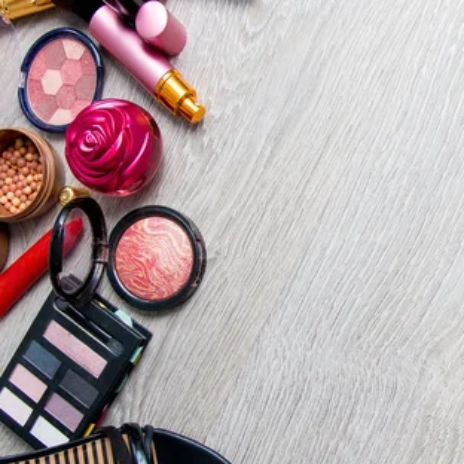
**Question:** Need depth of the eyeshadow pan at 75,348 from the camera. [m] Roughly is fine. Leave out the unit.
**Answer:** 0.91

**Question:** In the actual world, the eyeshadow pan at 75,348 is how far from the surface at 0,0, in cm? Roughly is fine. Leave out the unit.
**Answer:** 27

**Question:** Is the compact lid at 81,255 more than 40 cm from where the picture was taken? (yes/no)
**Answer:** Yes.

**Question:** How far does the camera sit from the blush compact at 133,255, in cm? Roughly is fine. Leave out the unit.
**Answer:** 92

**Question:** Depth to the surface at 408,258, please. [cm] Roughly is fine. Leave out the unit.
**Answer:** 88

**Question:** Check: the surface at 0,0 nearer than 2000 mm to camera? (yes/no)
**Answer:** Yes.

